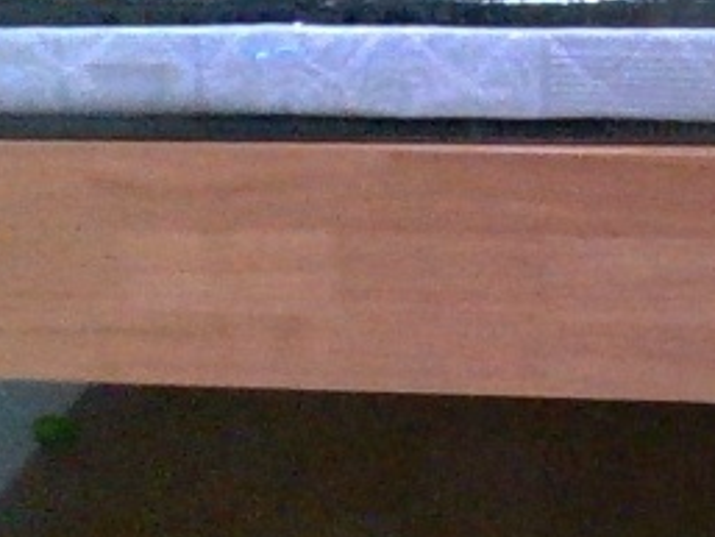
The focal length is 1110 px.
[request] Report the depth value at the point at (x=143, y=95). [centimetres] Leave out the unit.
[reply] 72.9
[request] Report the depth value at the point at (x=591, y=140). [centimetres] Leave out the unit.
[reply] 67.1
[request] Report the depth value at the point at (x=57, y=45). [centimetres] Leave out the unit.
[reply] 73.3
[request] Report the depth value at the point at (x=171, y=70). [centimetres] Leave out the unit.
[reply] 71.9
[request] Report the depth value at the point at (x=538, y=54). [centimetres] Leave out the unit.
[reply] 66.1
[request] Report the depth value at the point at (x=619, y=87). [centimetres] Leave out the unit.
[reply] 65.6
